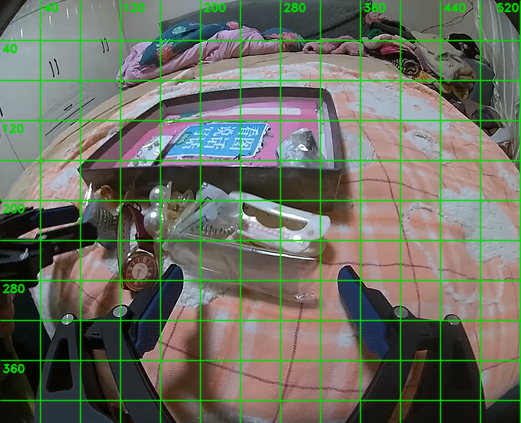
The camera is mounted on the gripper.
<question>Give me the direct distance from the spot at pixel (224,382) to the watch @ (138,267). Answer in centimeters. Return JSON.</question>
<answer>{"value_cm": 10.0}</answer>
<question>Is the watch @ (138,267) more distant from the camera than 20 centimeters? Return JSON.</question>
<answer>{"value": false}</answer>
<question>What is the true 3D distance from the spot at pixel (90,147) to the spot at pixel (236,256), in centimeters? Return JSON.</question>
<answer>{"value_cm": 49.8}</answer>
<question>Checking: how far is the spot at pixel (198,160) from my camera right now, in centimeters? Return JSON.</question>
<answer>{"value_cm": 22.1}</answer>
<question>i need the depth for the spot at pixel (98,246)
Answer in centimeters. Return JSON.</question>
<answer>{"value_cm": 16.4}</answer>
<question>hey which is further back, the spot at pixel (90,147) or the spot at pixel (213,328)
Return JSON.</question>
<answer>{"value": "spot at pixel (90,147)"}</answer>
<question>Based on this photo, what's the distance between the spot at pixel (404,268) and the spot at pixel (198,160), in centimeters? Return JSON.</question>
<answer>{"value_cm": 21.9}</answer>
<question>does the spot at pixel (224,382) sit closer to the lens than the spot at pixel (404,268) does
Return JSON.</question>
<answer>{"value": true}</answer>
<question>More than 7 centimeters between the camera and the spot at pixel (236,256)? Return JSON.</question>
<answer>{"value": true}</answer>
